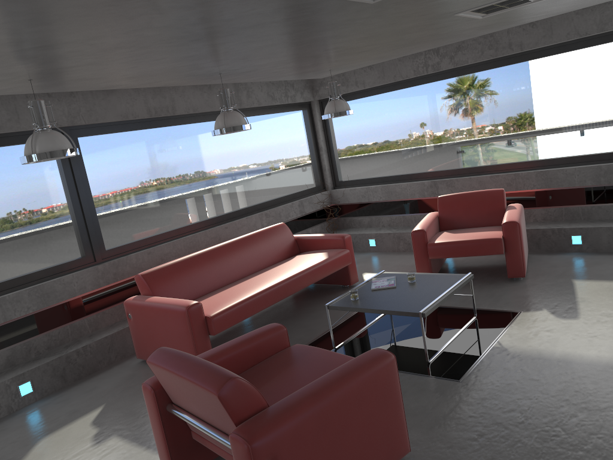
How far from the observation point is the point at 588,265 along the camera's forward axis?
581 centimetres

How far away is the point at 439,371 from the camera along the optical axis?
405cm

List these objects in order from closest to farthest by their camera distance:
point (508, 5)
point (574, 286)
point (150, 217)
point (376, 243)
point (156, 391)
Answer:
point (156, 391) < point (508, 5) < point (574, 286) < point (150, 217) < point (376, 243)

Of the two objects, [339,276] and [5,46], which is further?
[339,276]

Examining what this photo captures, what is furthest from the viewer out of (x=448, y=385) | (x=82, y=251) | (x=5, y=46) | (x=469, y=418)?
(x=82, y=251)

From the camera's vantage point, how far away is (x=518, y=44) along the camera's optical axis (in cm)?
655

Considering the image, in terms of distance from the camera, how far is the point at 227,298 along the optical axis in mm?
5177

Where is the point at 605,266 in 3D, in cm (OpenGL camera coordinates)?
(319, -39, -567)

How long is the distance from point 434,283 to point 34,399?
3.81 m

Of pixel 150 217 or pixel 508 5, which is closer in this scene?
pixel 508 5

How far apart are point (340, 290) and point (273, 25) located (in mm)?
3827

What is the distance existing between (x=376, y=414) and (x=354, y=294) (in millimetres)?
1935

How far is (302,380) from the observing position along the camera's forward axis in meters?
3.17

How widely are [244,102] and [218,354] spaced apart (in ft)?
15.8

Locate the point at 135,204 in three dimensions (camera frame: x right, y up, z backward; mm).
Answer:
(-2013, 300, -6251)

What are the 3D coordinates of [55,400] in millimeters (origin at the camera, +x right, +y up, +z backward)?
(-2278, -1545, -4816)

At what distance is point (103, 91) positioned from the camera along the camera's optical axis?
5.82m

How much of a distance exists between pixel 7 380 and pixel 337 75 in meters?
6.04

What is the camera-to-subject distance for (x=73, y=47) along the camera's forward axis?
118 inches

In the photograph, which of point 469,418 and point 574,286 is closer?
point 469,418

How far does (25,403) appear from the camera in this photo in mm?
4808

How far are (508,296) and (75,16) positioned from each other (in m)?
4.54

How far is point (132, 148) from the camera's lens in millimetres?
6245
